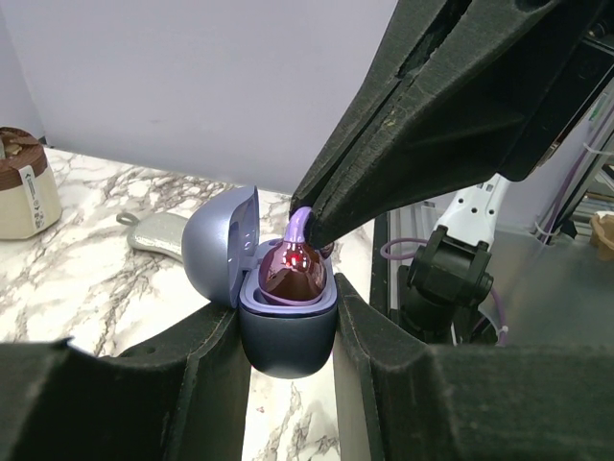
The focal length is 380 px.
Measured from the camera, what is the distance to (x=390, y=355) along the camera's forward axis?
6.9 cm

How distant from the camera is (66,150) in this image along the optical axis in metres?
0.81

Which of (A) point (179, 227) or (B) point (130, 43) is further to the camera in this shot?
(B) point (130, 43)

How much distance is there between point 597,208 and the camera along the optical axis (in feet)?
2.67

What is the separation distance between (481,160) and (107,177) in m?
0.72

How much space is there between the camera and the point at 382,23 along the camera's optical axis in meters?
0.57

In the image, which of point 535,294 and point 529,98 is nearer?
point 529,98

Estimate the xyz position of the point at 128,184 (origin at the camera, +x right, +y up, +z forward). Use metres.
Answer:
(-0.333, 0.092, 0.685)

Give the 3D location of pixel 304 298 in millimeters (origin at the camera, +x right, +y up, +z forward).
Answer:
(-1, -16, 97)

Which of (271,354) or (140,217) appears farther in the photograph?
(140,217)

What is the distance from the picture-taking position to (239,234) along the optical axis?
4.08 inches

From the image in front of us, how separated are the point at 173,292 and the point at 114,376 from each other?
1.625ft

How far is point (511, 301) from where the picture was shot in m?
0.57

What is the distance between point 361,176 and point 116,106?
2.547 ft

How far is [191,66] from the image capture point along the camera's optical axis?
0.66 meters

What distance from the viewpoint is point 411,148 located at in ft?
0.35

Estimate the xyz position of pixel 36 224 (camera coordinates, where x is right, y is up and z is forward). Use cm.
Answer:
(-39.6, 1.6, 54.0)

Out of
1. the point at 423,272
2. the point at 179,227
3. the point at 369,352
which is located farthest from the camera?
the point at 179,227

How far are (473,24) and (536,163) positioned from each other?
63 mm

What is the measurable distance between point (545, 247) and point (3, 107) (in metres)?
1.04

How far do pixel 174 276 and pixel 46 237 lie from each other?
210mm

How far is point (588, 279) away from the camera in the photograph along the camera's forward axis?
0.63m

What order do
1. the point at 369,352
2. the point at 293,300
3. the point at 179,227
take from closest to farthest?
1. the point at 369,352
2. the point at 293,300
3. the point at 179,227
